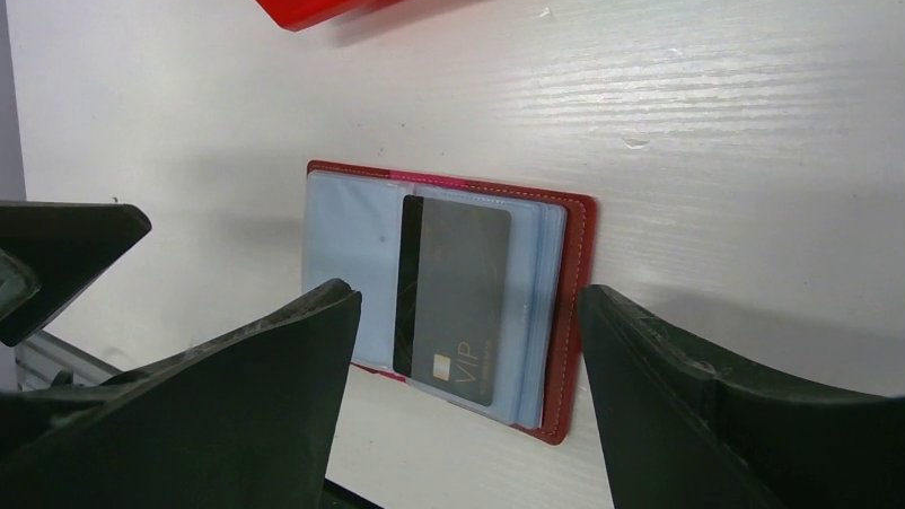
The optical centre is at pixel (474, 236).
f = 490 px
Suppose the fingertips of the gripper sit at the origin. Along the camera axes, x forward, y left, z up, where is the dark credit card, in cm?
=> (6.5, 0.7, 1.2)
